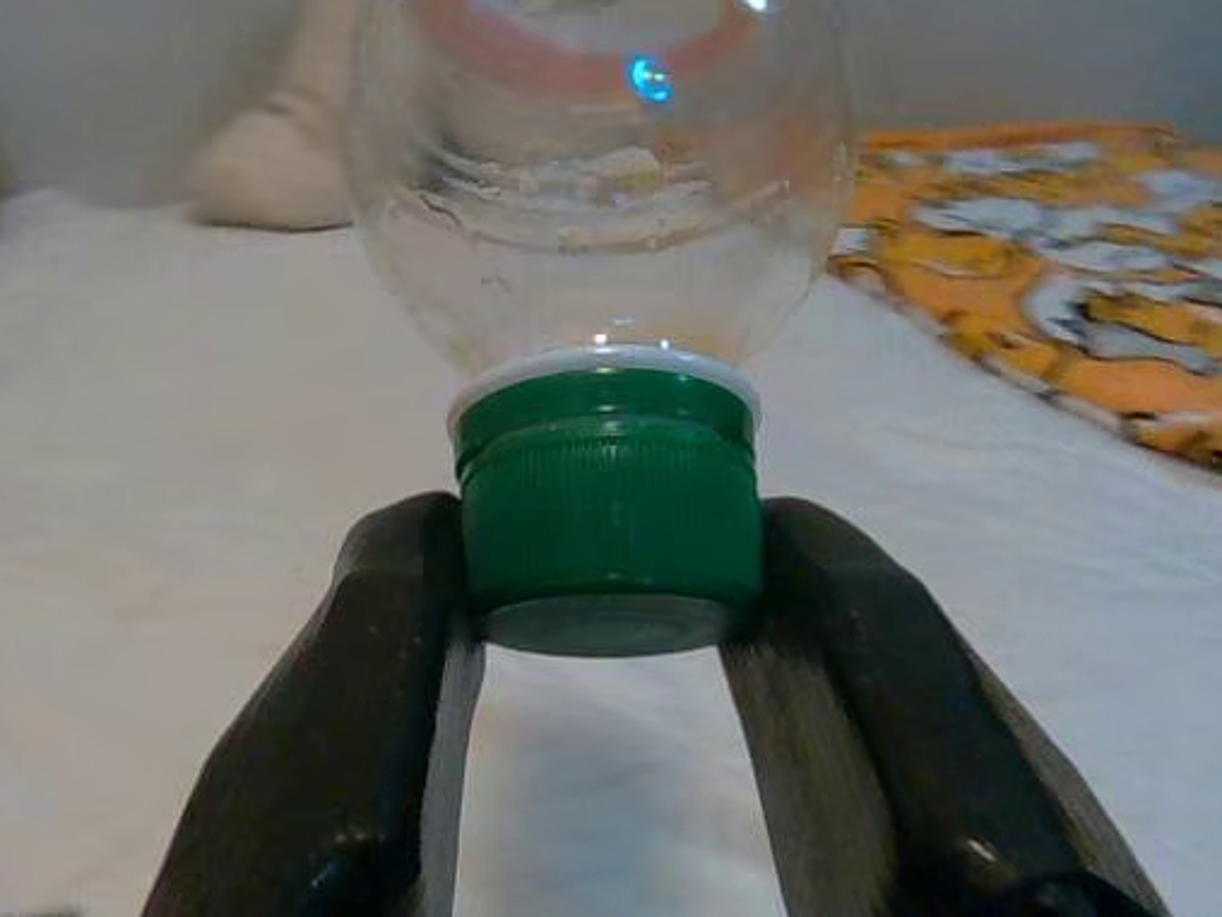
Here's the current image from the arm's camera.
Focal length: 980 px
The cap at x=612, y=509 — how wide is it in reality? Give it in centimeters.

2.7cm

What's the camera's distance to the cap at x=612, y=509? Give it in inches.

3.2in

